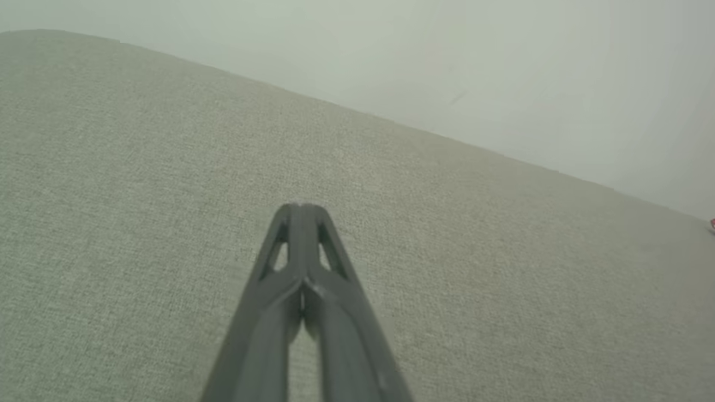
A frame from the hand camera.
(1) depth of the surface at (694, 138)
Report lengths in cm.
Solution: 74.6
(2) depth of the surface at (663, 286)
Report lengths in cm.
Solution: 37.1
(3) depth of the surface at (63, 291)
Report lengths in cm.
Solution: 17.3
(4) depth of the surface at (195, 153)
Report lengths in cm.
Solution: 28.0
(5) depth of the surface at (94, 279)
Report lengths in cm.
Solution: 18.3
(6) depth of the surface at (17, 171)
Report lengths in cm.
Solution: 21.3
(7) Checking: how far is the surface at (51, 383) from my camera right now in cm?
Solution: 14.7
